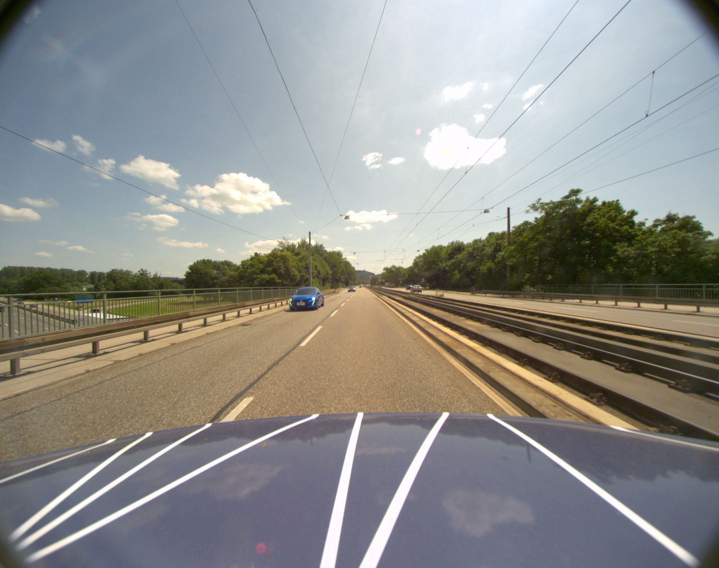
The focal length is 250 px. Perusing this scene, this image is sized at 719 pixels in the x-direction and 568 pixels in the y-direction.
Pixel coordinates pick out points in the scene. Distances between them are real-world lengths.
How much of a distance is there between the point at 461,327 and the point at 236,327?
8921 millimetres

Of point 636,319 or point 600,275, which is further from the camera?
point 600,275

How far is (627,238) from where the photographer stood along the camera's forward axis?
23.2 meters

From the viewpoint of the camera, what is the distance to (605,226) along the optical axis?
2336 cm

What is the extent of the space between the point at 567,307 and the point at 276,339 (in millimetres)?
20495

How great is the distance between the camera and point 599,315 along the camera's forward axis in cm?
1302

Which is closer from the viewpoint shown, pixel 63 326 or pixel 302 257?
pixel 63 326

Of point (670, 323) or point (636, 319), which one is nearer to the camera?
point (670, 323)

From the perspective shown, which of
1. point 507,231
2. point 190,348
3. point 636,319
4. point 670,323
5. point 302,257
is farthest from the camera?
point 302,257

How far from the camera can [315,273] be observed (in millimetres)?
54464

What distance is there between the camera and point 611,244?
2394 centimetres

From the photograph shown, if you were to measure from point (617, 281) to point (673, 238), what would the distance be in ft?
17.4

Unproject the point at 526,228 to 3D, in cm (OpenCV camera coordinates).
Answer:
(1968, -686, 2998)

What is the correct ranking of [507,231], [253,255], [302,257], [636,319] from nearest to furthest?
1. [636,319]
2. [507,231]
3. [253,255]
4. [302,257]

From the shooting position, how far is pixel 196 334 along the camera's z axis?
8812mm

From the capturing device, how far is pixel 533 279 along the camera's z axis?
33.2 m

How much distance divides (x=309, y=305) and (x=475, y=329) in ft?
31.3

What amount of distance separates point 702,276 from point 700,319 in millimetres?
11621

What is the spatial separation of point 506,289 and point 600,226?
14896 mm

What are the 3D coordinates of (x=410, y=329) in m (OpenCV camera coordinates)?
(1.81, 1.55, 9.22)

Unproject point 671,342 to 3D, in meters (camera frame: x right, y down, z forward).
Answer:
(7.58, 1.36, 6.17)

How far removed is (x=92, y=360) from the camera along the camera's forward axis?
18.7 feet

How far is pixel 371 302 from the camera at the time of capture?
920 inches
